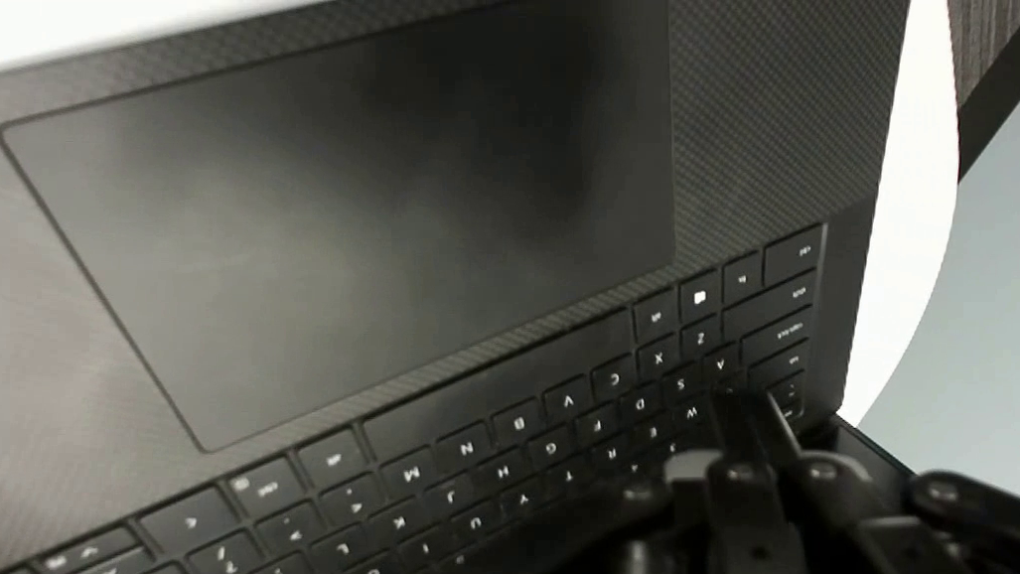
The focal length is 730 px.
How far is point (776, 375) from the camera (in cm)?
31.2
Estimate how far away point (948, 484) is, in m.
0.12
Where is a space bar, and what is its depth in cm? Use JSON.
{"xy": [511, 380], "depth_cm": 23.5}
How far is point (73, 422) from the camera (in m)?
0.17
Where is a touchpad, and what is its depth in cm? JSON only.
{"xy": [331, 207], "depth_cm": 17.6}
